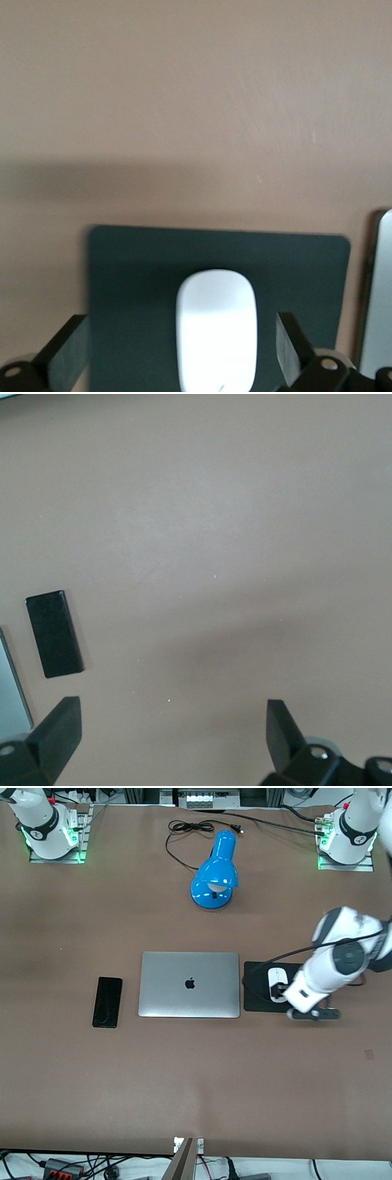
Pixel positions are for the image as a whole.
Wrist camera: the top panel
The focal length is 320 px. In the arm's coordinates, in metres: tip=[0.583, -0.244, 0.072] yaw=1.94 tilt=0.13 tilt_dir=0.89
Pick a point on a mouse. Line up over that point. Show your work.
Mouse: pixel (217, 327)
Going straight down, the gripper lands at: (185, 259)
Offset right in the picture: about 0.024 m
Offset up in the picture: about -0.053 m
Picture right, in the arm's axes = (cos(yaw), sin(yaw)) = (cos(1.94), sin(1.94)) = (-0.361, 0.933)
Picture up, in the arm's axes = (-sin(yaw), cos(yaw)) = (-0.933, -0.361)
Move = offset right * picture right + offset up * picture up = 0.024 * (-0.361, 0.933) + (-0.053) * (-0.933, -0.361) = (0.041, 0.042) m
Goal = tip + move = (0.583, -0.244) + (0.041, 0.042) = (0.624, -0.202) m
Length of the move = sqrt(0.041^2 + 0.042^2) = 0.059 m
Lined up before moving (within 0.02 m)? 0.059 >= 0.02, so no
